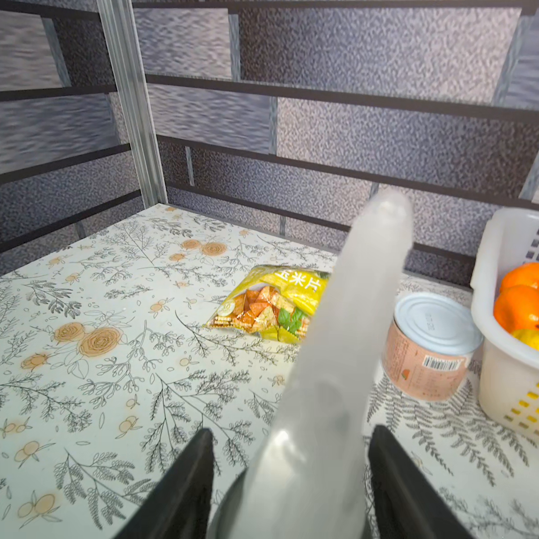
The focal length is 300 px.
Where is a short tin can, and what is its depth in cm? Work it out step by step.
Position in the image: (433, 337)
Endpoints: (404, 393), (450, 299)
Span in the image = √((450 − 404)² + (393 − 299)²) = 105 px
Physical span ≈ 9.4 cm
Depth = focal length × physical span ÷ span in the image = 300 × 9.4 ÷ 105 = 26.9 cm
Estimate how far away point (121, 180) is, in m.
0.587
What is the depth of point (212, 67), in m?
0.478
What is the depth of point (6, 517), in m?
0.196
